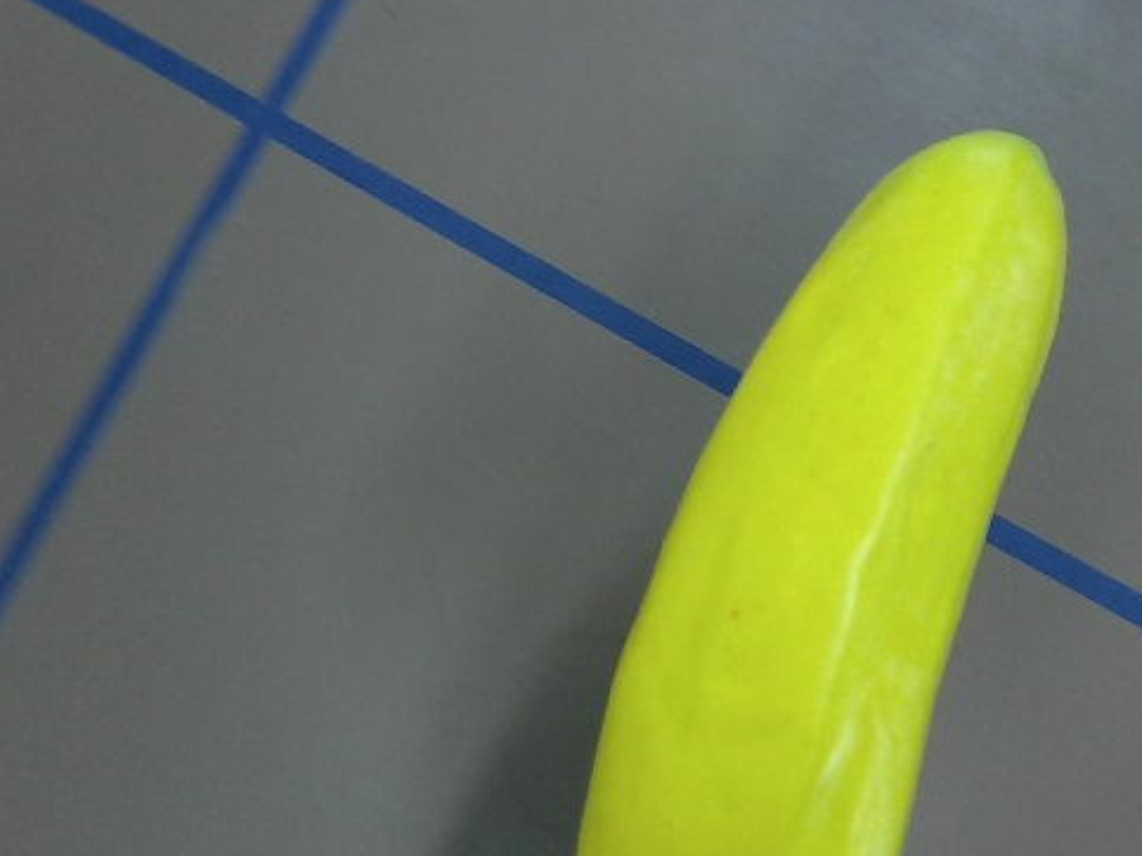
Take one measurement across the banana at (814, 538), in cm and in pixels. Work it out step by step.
Physical size ~ 4.2 cm
Endpoints: (685, 501), (967, 582)
Apparent size = sqrt((967 - 685)**2 + (582 - 501)**2) = 293 px
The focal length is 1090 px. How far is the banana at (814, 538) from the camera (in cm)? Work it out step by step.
Depth = focal length * physical size / apparent size = 1090 * 4.2 / 293 = 15.6 cm
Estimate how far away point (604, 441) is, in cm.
38.0
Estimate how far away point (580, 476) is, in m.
0.379
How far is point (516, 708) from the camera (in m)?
0.371
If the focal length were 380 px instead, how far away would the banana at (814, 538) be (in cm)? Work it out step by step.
Depth = focal length * physical size / apparent size = 380 * 4.2 / 293 = 5.4 cm
